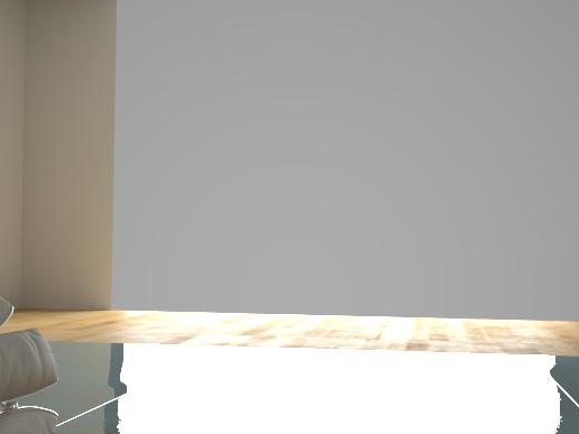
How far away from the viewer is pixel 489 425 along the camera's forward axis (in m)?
2.71

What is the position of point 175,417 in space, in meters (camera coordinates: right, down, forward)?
(-0.32, 0.56, 2.77)

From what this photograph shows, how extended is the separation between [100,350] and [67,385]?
3.94 feet

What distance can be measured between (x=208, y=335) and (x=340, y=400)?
2.43 m

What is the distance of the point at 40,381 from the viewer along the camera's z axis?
1986 millimetres

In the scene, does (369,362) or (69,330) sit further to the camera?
(69,330)

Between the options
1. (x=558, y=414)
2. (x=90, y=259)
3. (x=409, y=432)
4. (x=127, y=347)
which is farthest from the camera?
(x=90, y=259)

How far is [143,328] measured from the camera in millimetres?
5972

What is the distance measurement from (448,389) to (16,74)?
5318 millimetres

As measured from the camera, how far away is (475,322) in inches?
273

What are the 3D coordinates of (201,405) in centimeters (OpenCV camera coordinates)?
(-27, 57, 300)

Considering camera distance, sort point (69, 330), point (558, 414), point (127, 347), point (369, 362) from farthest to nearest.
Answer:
point (69, 330) → point (127, 347) → point (369, 362) → point (558, 414)

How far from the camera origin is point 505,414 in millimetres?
2910

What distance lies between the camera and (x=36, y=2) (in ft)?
25.8

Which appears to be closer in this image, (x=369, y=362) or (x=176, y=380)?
(x=176, y=380)

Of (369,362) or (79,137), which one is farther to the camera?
(79,137)

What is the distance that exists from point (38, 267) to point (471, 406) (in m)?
5.37

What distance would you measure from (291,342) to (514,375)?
1.54 meters

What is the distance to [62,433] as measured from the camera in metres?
2.50

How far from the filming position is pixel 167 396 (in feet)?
10.4

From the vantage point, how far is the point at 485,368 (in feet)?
13.4

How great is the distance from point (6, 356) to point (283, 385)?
5.69 feet

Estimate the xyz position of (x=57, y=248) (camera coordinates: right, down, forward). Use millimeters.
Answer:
(-1809, 247, 7772)
